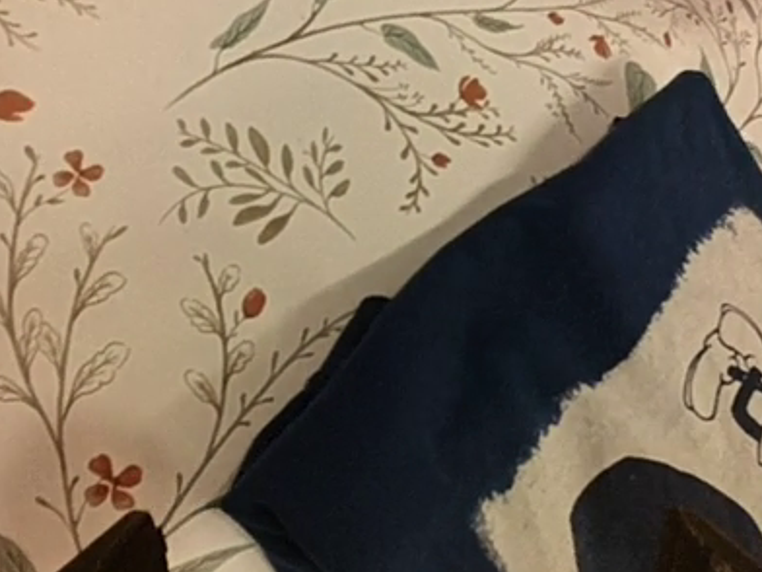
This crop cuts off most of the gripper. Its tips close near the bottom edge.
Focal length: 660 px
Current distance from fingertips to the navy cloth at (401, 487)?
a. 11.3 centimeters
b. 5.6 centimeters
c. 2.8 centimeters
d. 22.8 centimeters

b.

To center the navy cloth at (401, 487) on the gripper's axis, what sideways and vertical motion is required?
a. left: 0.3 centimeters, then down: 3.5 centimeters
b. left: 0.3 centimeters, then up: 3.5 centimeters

a.

